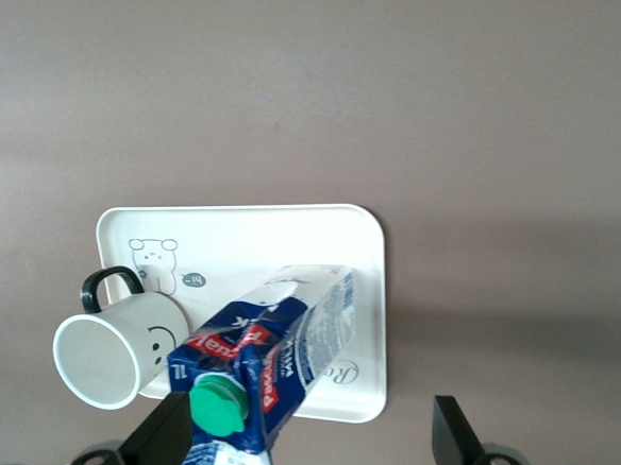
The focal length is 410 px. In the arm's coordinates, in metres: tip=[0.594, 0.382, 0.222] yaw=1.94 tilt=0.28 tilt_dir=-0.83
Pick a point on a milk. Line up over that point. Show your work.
Milk: at (271, 361)
Spot straight below the gripper: (391, 269)
Gap right in the picture ≈ -0.045 m
Gap up in the picture ≈ -0.013 m
Picture right, in the arm's axes = (cos(yaw), sin(yaw)) = (cos(1.94), sin(1.94)) = (-0.361, 0.933)
Picture up, in the arm's axes = (-sin(yaw), cos(yaw)) = (-0.933, -0.361)
Move = gap right · picture right + gap up · picture up = -0.045 · (-0.361, 0.933) + (-0.013) · (-0.933, -0.361) = (0.028, -0.037) m
Target = tip + move = (0.594, 0.382) + (0.028, -0.037) = (0.622, 0.345) m
Distance to move = √(0.028² + (-0.037)²) = 0.046 m
Lined up before the move (within 0.02 m)? 0.046 ≥ 0.02, so no
